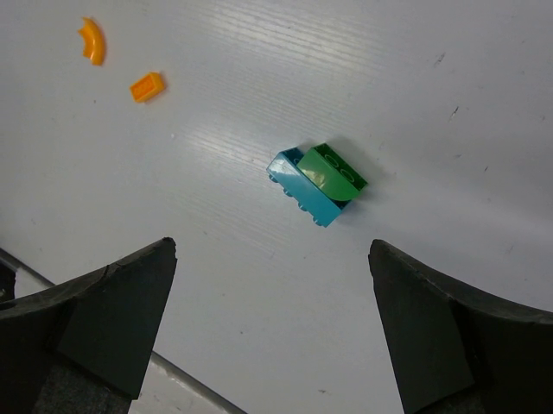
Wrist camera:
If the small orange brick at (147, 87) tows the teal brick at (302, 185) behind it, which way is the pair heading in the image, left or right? left
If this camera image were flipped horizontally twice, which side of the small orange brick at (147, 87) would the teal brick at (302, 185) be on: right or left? right
